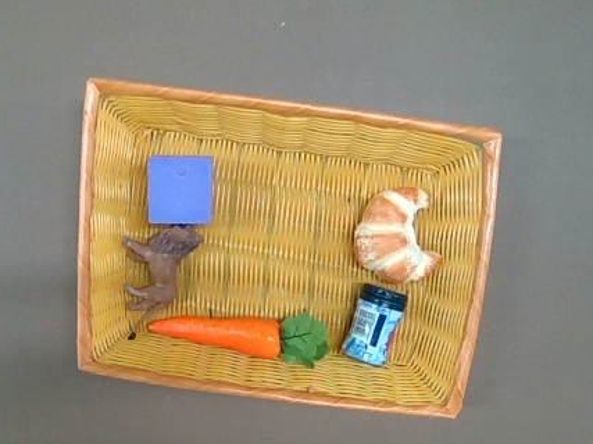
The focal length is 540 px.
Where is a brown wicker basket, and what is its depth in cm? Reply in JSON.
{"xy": [299, 167], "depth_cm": 56.4}
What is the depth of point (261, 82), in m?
0.555
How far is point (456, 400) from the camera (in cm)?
55.0
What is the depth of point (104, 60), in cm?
55.3
